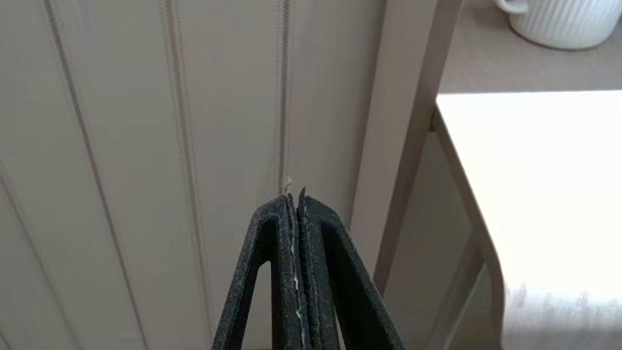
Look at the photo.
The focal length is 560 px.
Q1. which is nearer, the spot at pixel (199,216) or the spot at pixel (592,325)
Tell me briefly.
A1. The spot at pixel (592,325) is closer to the camera.

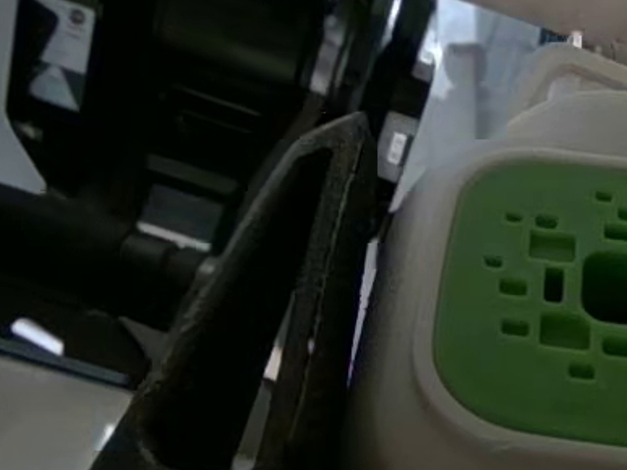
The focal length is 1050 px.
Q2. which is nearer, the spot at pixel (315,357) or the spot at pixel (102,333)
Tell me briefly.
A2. The spot at pixel (315,357) is closer to the camera.

